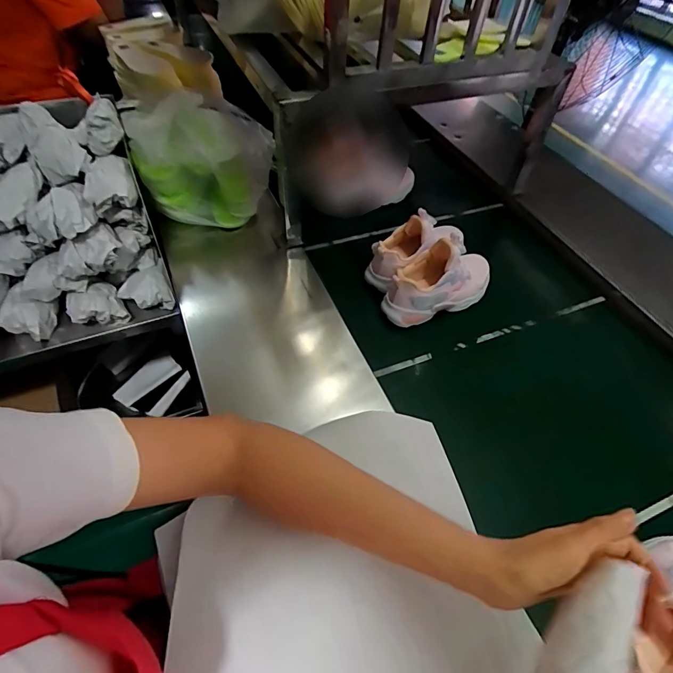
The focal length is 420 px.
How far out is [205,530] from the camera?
400mm

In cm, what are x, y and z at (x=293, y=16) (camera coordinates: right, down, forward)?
(-7.1, -52.9, 68.7)

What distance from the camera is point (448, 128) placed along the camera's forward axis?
1163 mm

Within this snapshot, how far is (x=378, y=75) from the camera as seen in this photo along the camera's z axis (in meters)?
0.61

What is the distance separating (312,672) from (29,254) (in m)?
0.68

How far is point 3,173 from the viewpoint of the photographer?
2.200 feet

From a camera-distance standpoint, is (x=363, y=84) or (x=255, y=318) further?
(x=255, y=318)

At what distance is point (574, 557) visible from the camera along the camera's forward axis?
0.29 metres

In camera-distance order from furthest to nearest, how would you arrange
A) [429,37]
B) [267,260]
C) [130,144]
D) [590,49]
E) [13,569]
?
[590,49], [267,260], [130,144], [429,37], [13,569]

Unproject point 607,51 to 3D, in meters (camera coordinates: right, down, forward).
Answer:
(0.859, -0.903, 1.314)

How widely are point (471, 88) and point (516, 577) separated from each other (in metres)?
0.72

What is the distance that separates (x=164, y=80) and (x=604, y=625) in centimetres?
124.0

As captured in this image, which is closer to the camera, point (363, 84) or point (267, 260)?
point (363, 84)

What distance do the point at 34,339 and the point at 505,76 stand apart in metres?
0.89

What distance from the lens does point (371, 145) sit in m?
0.78

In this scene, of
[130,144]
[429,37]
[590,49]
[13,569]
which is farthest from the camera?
[590,49]

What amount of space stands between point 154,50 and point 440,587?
4.006 ft

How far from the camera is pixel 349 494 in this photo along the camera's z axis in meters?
0.35

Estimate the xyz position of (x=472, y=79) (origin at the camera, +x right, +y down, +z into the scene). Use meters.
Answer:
(0.222, -0.420, 0.677)

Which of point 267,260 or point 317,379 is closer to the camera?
point 267,260

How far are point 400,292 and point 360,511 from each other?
390 mm

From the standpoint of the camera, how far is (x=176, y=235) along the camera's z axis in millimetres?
826

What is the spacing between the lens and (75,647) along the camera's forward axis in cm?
24.0
